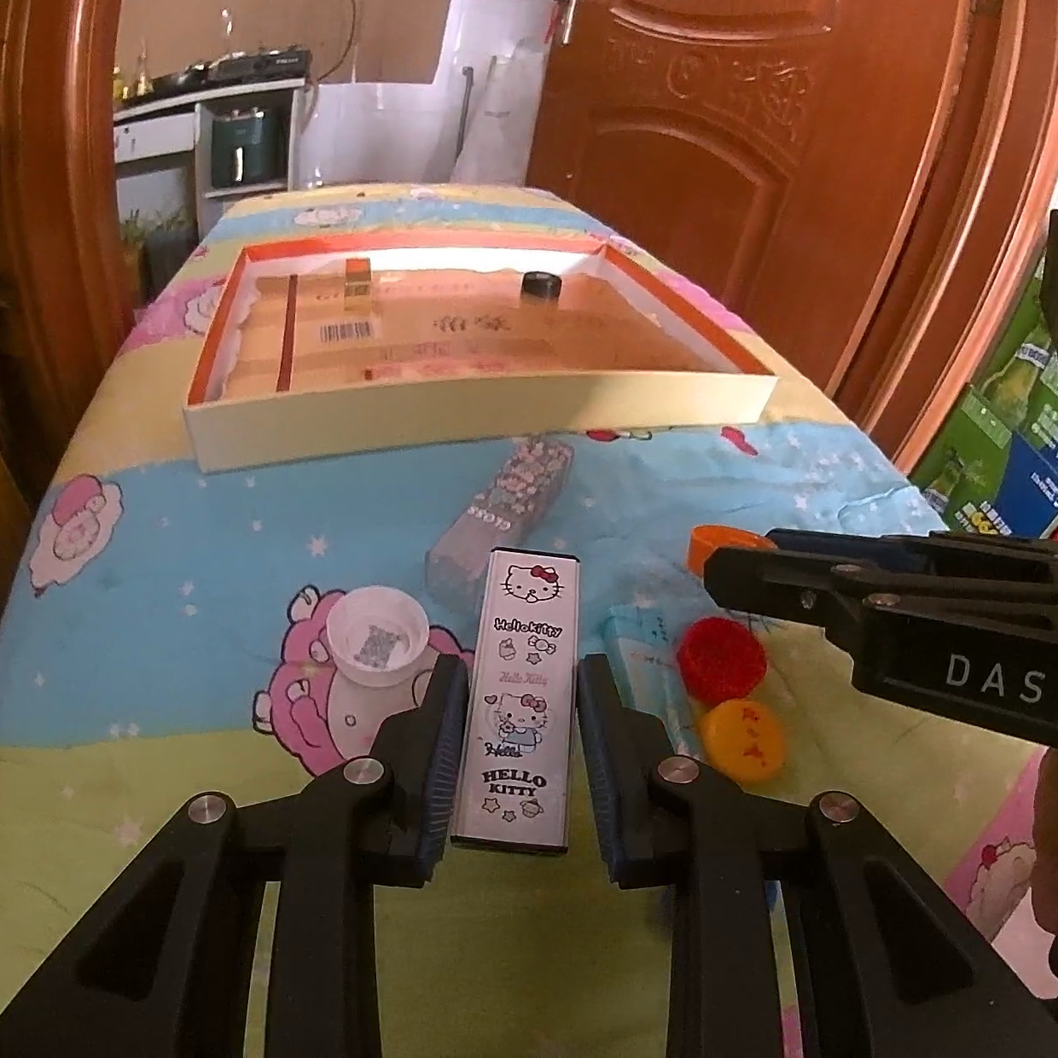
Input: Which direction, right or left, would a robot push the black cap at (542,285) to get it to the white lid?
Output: left
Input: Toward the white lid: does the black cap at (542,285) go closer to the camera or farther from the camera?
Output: closer
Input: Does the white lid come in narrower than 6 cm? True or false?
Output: true
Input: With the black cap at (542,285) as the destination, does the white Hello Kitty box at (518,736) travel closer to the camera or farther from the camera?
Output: farther
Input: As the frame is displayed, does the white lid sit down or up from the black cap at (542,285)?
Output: down
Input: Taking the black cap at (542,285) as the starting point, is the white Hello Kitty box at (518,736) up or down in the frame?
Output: down
